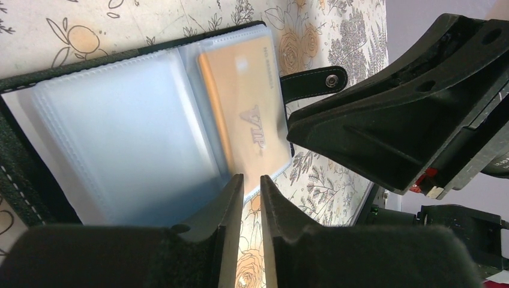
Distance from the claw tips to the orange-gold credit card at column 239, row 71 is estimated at 6 cm.
